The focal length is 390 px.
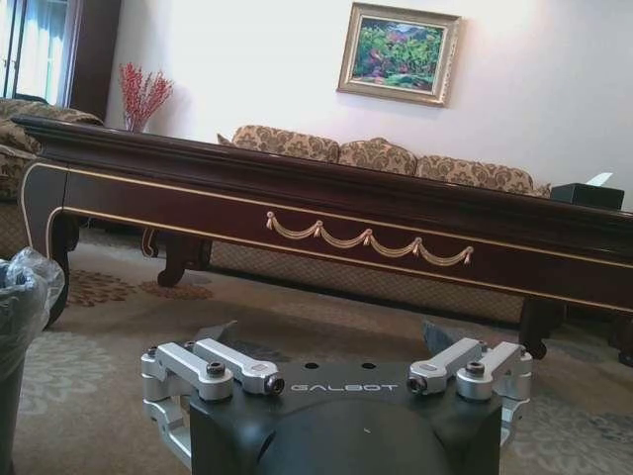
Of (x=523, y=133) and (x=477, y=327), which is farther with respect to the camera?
(x=523, y=133)

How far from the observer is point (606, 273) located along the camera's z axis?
0.807m

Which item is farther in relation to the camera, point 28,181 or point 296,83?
point 296,83

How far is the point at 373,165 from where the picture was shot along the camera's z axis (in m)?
2.571

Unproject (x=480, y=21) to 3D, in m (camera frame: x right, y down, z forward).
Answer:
(1.219, -1.584, 2.777)

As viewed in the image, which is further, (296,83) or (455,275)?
(296,83)

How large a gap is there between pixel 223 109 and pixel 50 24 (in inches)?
50.93

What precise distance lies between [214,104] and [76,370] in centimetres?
258.7

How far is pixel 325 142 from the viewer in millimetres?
2638

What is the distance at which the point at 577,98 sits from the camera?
272.8 centimetres

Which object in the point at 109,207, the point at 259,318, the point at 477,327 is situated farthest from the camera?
the point at 477,327

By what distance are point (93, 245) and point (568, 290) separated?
2.345m

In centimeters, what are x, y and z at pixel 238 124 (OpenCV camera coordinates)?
(-56.1, -89.5, 298.6)

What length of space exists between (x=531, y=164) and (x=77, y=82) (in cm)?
329.1

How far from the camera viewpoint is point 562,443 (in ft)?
2.732

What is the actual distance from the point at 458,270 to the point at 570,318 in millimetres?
2194

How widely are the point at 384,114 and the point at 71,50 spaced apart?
223.7 centimetres

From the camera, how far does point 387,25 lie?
2.825 metres

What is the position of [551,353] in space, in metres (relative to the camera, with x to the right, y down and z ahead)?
(1.010, 0.479, 1.617)

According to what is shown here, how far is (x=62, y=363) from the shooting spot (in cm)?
80.7

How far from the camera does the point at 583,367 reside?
1471 mm

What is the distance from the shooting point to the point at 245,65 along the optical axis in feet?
9.694

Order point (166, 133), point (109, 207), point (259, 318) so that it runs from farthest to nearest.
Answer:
1. point (166, 133)
2. point (259, 318)
3. point (109, 207)
